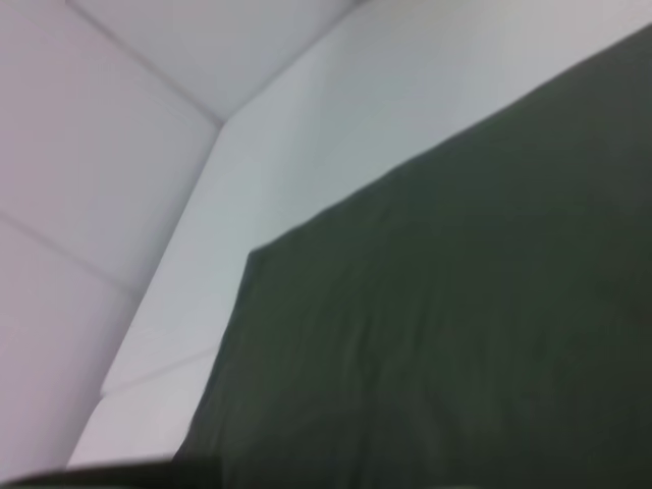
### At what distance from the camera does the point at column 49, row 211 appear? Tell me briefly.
I'd say 993 millimetres.

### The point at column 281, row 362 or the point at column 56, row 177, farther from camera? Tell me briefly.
The more distant is the point at column 56, row 177.

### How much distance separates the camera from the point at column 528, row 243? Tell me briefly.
About 408 millimetres from the camera.

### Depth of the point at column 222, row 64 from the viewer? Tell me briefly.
Its depth is about 1157 millimetres.

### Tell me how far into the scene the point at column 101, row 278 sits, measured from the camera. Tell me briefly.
The point at column 101, row 278 sits about 1022 millimetres away.

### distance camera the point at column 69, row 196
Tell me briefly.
1023 millimetres or so.

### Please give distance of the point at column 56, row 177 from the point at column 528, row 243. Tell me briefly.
~847 millimetres

